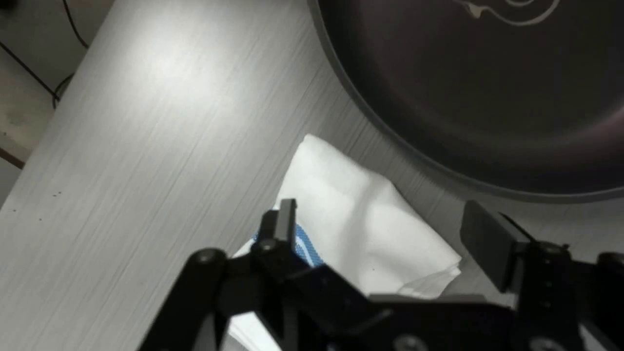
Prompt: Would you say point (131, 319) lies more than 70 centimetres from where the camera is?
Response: No

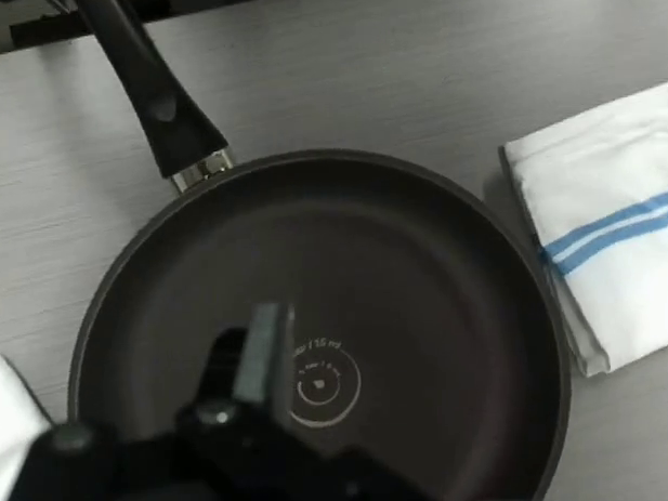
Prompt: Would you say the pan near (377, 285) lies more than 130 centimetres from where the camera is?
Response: No

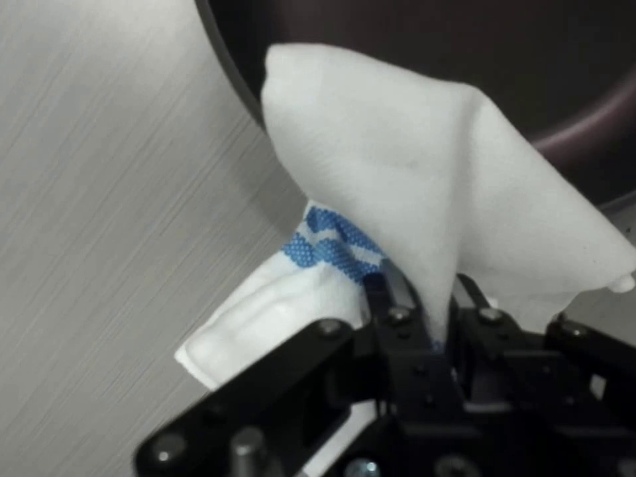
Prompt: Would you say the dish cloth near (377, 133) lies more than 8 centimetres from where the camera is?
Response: Yes

